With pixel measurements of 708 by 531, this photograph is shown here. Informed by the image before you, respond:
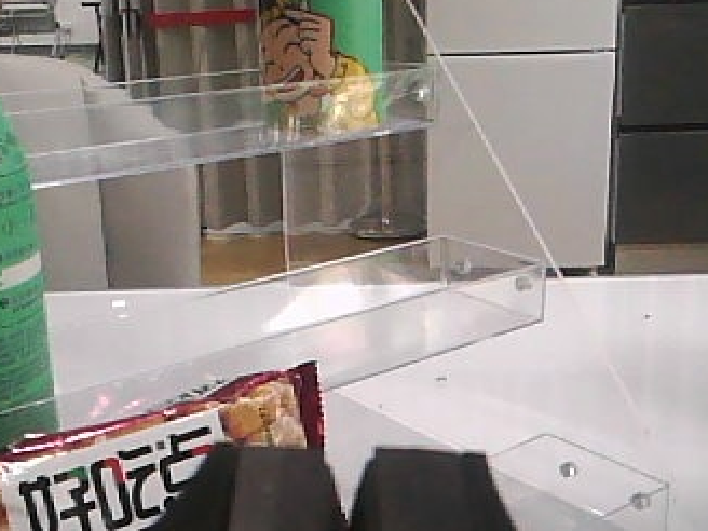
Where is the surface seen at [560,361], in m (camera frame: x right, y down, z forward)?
(0.146, 0.068, 0.752)

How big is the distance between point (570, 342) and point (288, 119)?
358 mm

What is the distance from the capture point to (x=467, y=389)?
71.1 centimetres

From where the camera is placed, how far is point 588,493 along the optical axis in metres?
0.567

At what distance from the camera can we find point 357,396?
70.8cm

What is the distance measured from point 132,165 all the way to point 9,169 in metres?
0.109

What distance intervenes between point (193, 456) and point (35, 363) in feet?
0.222

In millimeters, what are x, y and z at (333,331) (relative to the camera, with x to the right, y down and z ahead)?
(-9, 29, 461)

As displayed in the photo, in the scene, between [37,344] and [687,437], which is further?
[687,437]

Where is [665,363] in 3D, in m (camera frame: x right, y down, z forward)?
(0.218, 0.069, 0.740)

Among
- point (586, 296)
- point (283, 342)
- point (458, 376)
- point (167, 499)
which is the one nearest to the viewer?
point (167, 499)

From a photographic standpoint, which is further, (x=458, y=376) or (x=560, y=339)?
(x=560, y=339)

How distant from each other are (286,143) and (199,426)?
0.186 metres

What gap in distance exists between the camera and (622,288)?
2.980 ft

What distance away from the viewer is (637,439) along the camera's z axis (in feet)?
2.067

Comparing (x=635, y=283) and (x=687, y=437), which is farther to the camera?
(x=635, y=283)

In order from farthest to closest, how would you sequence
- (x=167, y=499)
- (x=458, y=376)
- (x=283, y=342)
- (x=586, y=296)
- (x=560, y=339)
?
1. (x=586, y=296)
2. (x=560, y=339)
3. (x=458, y=376)
4. (x=283, y=342)
5. (x=167, y=499)

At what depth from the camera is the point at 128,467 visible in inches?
14.04

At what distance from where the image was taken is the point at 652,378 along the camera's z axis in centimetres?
71.5

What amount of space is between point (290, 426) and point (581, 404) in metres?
0.334

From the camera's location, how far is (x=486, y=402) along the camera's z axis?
27.01 inches

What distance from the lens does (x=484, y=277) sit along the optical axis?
532 millimetres

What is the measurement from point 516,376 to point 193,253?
105.0 cm
